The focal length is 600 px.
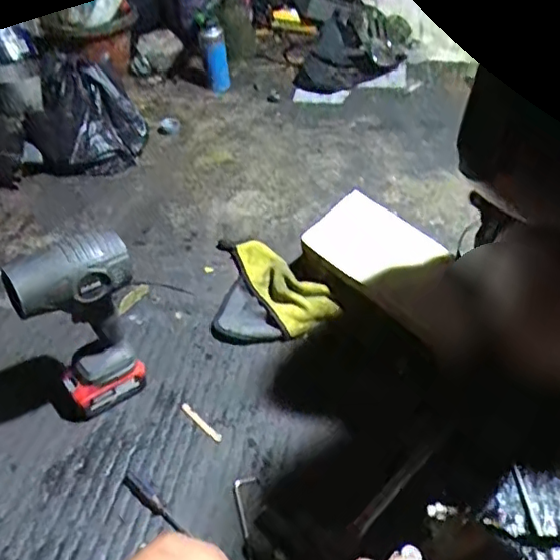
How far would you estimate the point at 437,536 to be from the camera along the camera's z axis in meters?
0.771

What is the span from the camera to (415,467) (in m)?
0.809

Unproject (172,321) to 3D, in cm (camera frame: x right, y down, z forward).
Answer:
(-18.9, 7.4, 105.7)

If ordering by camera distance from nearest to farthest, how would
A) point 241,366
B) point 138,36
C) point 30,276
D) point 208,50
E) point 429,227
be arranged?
point 30,276, point 241,366, point 429,227, point 208,50, point 138,36

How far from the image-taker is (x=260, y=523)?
79.0 centimetres

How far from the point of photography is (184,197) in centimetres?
122.4

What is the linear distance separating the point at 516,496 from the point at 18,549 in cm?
65.1

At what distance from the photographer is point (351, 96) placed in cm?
154.4

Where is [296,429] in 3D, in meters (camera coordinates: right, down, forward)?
(0.025, 0.223, 0.893)

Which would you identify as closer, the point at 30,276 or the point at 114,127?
the point at 30,276

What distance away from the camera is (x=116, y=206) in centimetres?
123.8

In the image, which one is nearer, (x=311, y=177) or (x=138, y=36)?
(x=311, y=177)

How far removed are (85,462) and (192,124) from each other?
827mm

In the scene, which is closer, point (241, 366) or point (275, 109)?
point (241, 366)

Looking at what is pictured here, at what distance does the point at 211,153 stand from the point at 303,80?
0.451 meters

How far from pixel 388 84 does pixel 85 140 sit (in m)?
0.790

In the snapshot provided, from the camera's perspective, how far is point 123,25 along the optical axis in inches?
62.87

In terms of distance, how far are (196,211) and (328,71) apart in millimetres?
677

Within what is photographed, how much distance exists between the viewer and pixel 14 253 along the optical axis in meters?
1.189

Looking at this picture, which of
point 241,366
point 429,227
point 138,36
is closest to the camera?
point 241,366

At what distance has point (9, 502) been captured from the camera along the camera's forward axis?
0.807 metres

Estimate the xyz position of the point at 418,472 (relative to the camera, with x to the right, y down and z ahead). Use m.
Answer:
(0.186, 0.259, 0.806)

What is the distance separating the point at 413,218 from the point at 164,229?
1.609 ft
